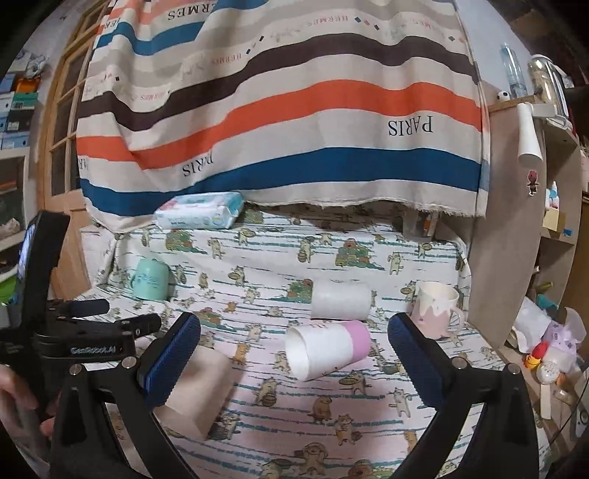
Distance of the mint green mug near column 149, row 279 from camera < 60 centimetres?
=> yes
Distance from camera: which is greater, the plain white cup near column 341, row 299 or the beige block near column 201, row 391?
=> Farther: the plain white cup
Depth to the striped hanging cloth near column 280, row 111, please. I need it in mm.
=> Looks like 412 millimetres.
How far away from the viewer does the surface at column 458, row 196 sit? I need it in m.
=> Around 0.352 metres.
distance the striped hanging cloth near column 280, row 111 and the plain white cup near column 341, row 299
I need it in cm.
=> Just about 39.8 centimetres.
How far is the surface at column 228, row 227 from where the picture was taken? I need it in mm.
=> Looks like 481 millimetres.
